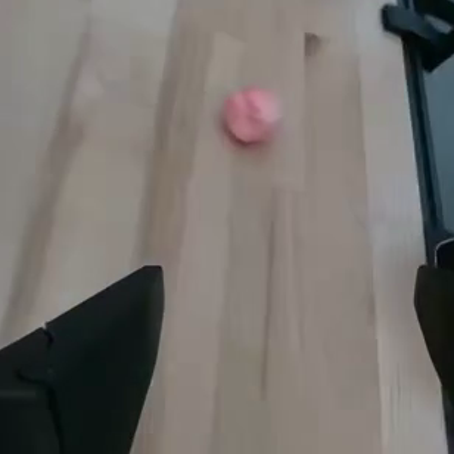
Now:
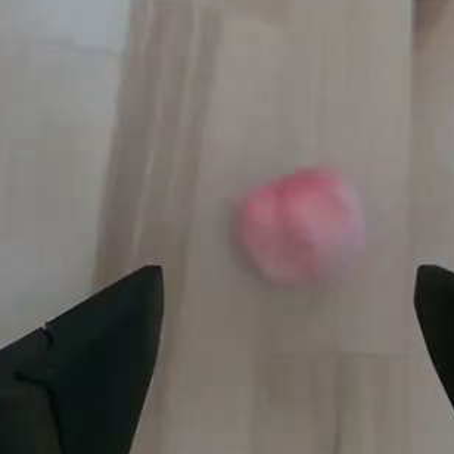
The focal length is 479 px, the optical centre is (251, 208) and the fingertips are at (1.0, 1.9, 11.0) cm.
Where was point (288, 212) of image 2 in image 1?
[250, 98]
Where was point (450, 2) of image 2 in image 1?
[322, 46]
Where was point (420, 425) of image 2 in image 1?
[318, 228]
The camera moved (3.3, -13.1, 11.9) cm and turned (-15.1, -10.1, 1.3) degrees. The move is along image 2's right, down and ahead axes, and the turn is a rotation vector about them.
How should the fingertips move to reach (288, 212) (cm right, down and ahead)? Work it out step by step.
In image 1: (250, 98)
Lens distortion: small
With the camera's turn undone = (250, 98) rotated by (15.1, 10.1, -1.3) degrees = (336, -51)
Disparity in y = -51 - 212 = -263 px
Pixels from centre = -51 - 208 = -259 px
Depth = (focal length * move down - pixels from centre * move ahead) / disparity = (479 * (-13.1) - (-259) * 11.9) / (-263) = (-6274.9 - (-3082.1)) / (-263) = -3192.8 / (-263) = 12.1 cm
Right of the camera = (x - centre x) * depth / focal length = (288 - 251) * 12.1 / 479 = 0.9 cm
Down from the camera = (y - centre y) * depth / focal length = (212 - 208) * 12.1 / 479 = 0.1 cm
From the fingertips = (right, down, depth) - fingertips = (0.9, 0.1, 12.1) - (1.0, 1.9, 11.0) = (-0.1, -1.8, 1.1) cm
Between the fingers? no
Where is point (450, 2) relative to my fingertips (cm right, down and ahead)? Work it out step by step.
In image 1: (322, 46)
Lens distortion: small
With the camera's turn undone = (322, 46) rotated by (15.1, 10.1, -1.3) degrees = (423, -128)
Disparity in y = -128 - 2 = -130 px
Pixels from centre = -128 - 208 = -336 px
Depth = (focal length * move down - pixels from centre * move ahead) / disparity = (479 * (-13.1) - (-336) * 11.9) / (-130) = (-6274.9 - (-3998.4)) / (-130) = -2276.5 / (-130) = 17.5 cm
Right of the camera = (x - centre x) * depth / focal length = (450 - 251) * 17.5 / 479 = 7.3 cm
Down from the camera = (y - centre y) * depth / focal length = (2 - 208) * 17.5 / 479 = -7.5 cm
From the fingertips = (right, down, depth) - fingertips = (7.3, -7.5, 17.5) - (1.0, 1.9, 11.0) = (6.3, -9.4, 6.5) cm
Between the fingers? no
